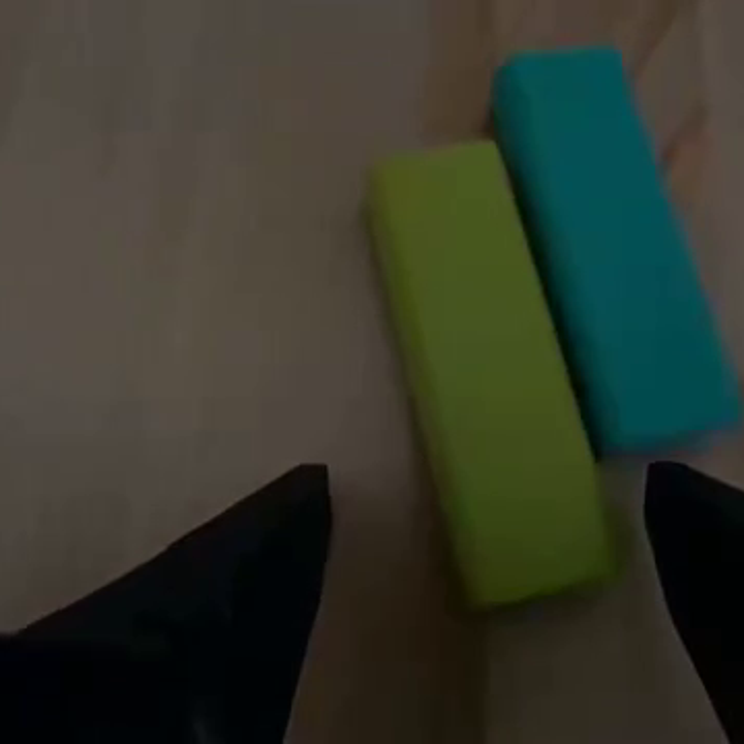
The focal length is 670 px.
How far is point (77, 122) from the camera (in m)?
0.127
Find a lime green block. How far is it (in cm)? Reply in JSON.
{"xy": [486, 368], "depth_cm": 10.6}
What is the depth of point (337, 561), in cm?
11.0
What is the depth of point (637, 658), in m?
0.111
